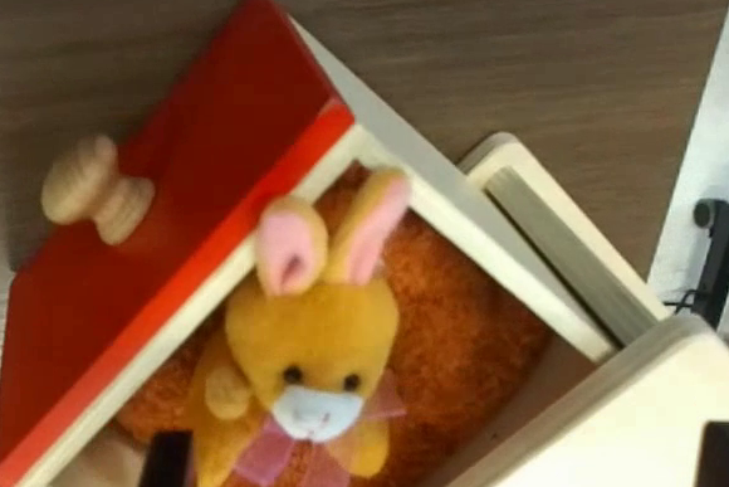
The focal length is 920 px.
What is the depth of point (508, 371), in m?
0.256
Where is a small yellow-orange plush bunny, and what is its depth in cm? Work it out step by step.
Position in the image: (297, 351)
Opposite edges: (223, 324), (393, 337)
Apparent size = √((393 - 223)² + (337 - 324)²) = 170 px
Real size ≈ 3.7 cm
Distance = focal length · real size / apparent size = 920 · 3.7 / 170 = 20.0 cm
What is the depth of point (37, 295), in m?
0.259
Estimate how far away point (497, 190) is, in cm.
29.7
